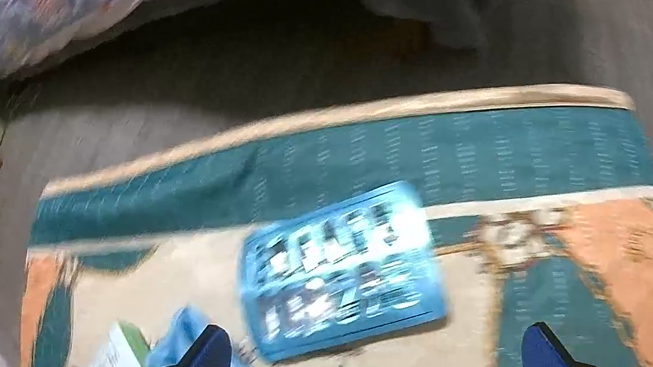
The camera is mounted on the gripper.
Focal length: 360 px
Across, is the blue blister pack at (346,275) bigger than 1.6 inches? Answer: yes
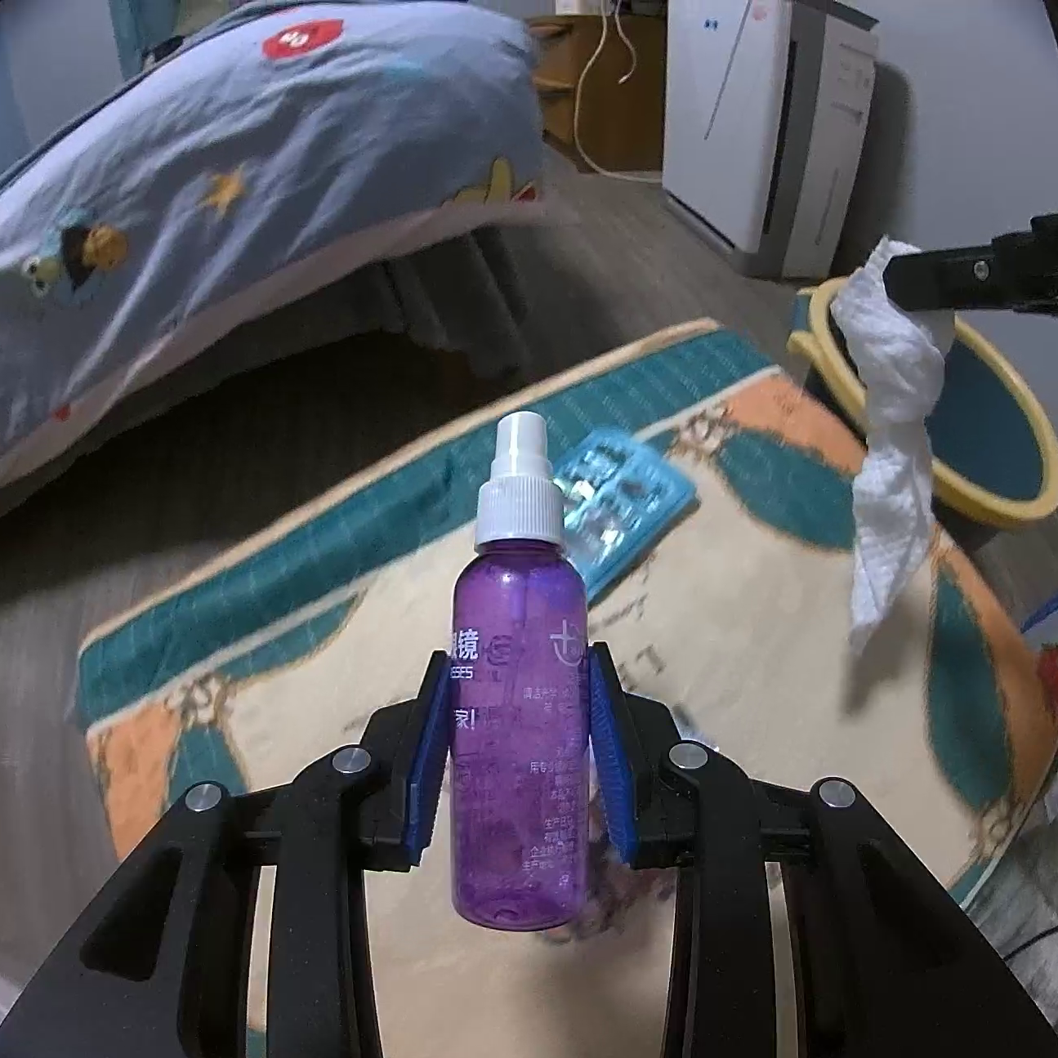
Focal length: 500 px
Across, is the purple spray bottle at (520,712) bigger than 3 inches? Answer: no
